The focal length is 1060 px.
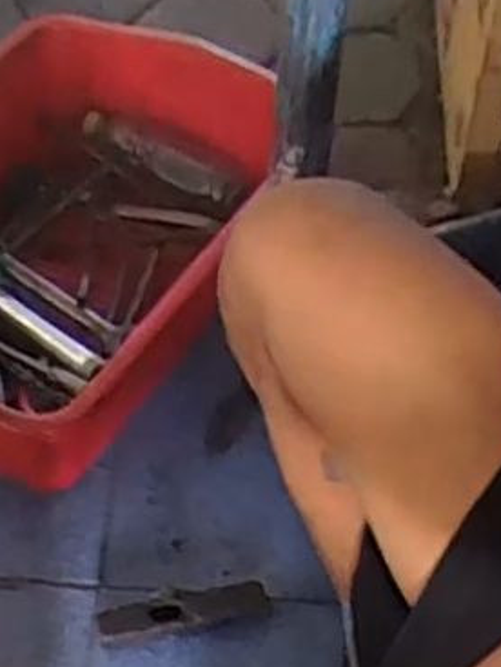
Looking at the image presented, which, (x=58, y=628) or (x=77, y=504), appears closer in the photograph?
(x=58, y=628)

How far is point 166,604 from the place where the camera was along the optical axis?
801 millimetres

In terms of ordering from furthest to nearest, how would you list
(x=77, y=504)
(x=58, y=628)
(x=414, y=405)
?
(x=77, y=504), (x=58, y=628), (x=414, y=405)

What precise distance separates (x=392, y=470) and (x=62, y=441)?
0.324 metres

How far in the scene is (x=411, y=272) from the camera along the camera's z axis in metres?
0.549

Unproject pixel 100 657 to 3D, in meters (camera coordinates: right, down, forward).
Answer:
(-0.114, 0.249, 0.785)

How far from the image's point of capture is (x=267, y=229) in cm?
54.7

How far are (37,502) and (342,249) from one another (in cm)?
45.3

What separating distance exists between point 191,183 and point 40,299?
0.226 m

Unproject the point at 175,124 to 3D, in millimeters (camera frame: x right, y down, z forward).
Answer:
(-81, -215, 1125)

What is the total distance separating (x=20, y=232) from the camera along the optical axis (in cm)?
106.4

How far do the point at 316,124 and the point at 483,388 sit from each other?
38.5 centimetres

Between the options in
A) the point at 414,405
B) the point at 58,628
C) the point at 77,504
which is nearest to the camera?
the point at 414,405

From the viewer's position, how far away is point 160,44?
43.00 inches

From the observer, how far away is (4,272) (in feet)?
3.301

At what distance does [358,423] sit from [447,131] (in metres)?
0.779

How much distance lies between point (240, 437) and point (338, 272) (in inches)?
17.86

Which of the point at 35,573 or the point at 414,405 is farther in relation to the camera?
the point at 35,573

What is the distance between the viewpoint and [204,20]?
5.570 ft

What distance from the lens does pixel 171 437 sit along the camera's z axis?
37.00 inches

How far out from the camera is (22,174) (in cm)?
108.3

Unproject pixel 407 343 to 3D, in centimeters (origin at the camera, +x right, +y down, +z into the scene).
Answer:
(7.4, 0.6, 52.2)
